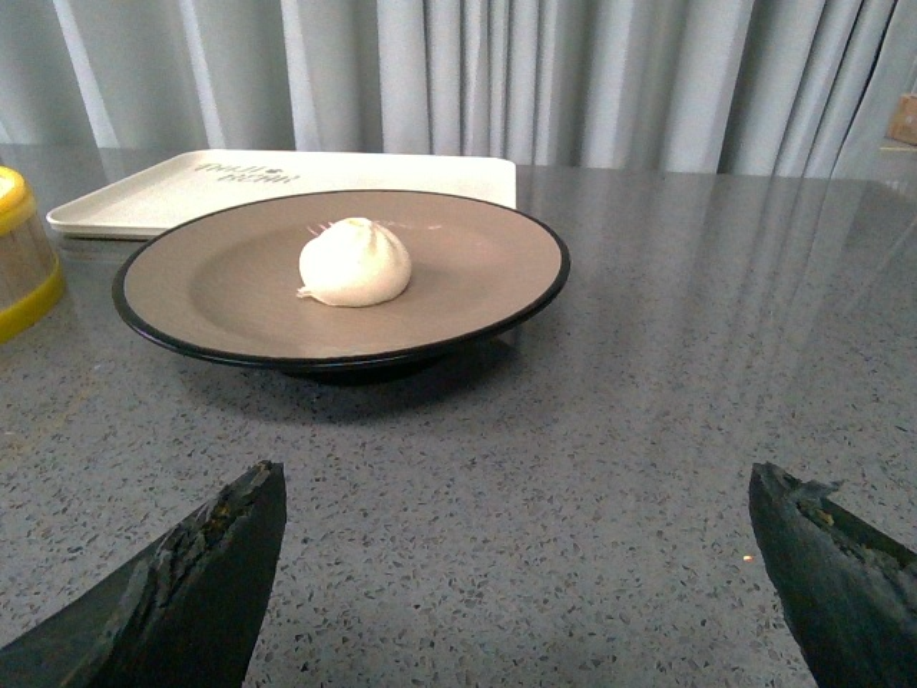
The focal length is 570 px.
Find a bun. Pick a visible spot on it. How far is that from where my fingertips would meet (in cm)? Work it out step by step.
Where the fingertips would meet: at (503, 479), depth ≈ 10.0 cm
Bun: at (354, 261), depth ≈ 28.4 cm
Forward = object depth - fingertip depth = 28.4 - 10.0 = 18.4 cm
Right of the fingertips ≈ -6.0 cm
Down from the fingertips ≈ -6.7 cm
Straight-line distance = √(forward² + right² + down²) = √(18.4² + (-6.0)² + (-6.7)²) = 20.5 cm
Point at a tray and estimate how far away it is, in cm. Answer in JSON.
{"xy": [174, 194], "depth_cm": 55.5}
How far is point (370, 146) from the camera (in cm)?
73.8
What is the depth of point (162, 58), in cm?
71.2
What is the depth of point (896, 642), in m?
0.070
